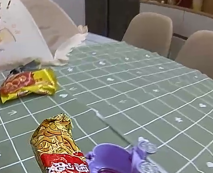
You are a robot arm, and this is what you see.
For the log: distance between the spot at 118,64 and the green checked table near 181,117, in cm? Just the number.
27.4
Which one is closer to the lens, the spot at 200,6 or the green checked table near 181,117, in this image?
green checked table near 181,117
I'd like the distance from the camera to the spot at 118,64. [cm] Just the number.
58.1
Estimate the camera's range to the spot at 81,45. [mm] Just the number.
754
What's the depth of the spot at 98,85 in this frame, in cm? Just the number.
43.7
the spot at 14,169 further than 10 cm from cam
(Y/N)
Y.
